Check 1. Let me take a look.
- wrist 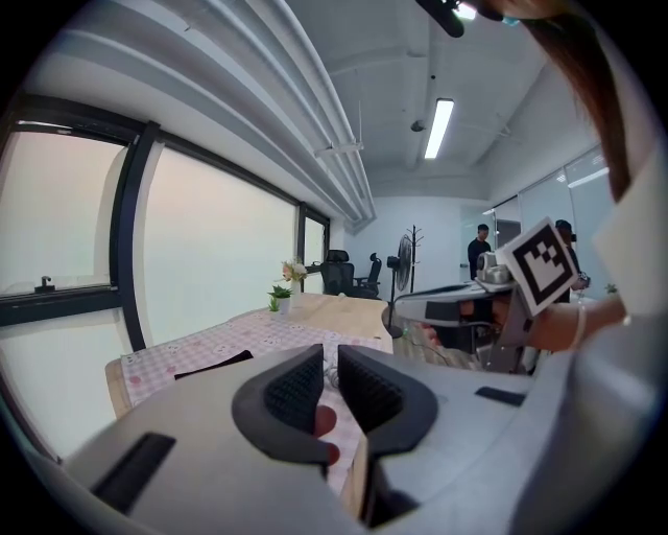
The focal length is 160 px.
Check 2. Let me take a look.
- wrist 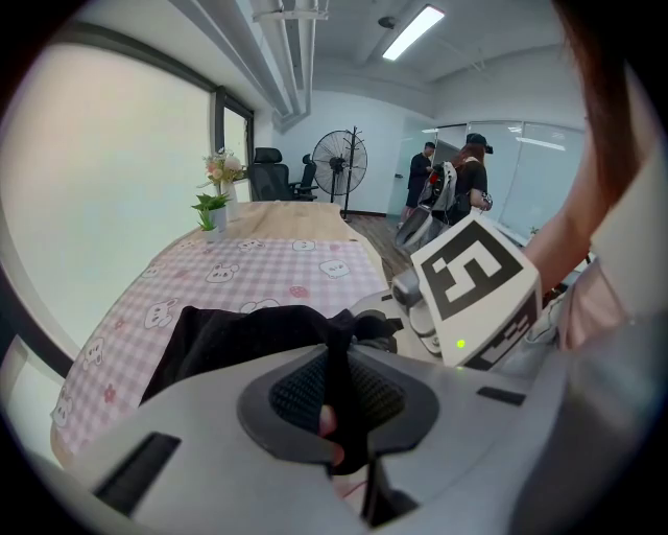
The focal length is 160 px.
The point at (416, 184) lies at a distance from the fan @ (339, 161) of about 6.0ft.
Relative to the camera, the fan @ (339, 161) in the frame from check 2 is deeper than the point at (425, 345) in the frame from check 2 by 5.4ft.
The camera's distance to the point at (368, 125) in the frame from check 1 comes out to 7.1ft.
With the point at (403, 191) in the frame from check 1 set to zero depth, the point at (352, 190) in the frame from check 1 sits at -4.2ft.
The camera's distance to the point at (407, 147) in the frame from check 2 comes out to 9.4ft.
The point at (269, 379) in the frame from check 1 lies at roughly 0.2ft from the camera.
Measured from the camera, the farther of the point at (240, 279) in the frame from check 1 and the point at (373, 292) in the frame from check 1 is the point at (373, 292) in the frame from check 1.
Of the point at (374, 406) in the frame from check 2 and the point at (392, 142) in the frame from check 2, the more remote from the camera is the point at (392, 142) in the frame from check 2.
